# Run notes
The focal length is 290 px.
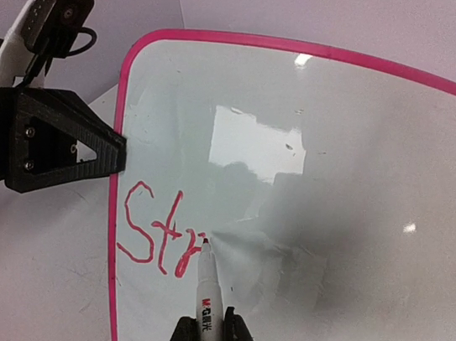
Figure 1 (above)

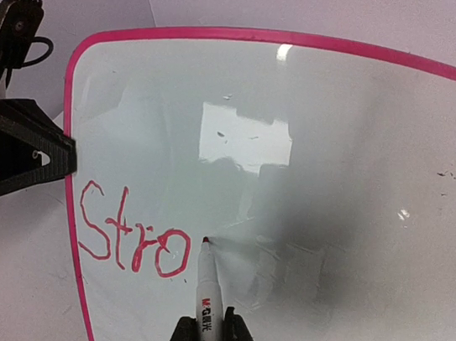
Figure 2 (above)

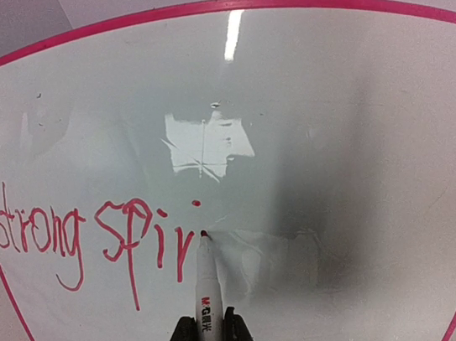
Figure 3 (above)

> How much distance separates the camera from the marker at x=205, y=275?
Depth: 14.7 centimetres.
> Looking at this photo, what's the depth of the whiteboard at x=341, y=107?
The camera is 11.9 centimetres from the whiteboard at x=341, y=107.
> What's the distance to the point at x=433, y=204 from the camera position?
Approximately 12.2 centimetres.
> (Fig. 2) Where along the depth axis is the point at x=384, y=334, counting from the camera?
13.1 centimetres or so.
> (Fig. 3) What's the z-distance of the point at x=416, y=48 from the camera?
Depth: 10.6 centimetres.
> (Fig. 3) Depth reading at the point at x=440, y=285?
Somewhere near 13.1 centimetres.
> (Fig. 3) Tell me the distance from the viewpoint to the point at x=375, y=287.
I'd say 13.7 centimetres.
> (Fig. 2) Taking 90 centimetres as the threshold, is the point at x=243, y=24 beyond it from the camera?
no
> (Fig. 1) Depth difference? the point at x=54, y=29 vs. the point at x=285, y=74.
It's 2.4 centimetres farther away.
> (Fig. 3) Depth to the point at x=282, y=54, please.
I'd say 11.8 centimetres.
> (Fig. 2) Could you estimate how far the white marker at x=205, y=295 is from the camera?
Its depth is about 9.2 centimetres.
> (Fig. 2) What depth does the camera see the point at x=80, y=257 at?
Roughly 17.9 centimetres.
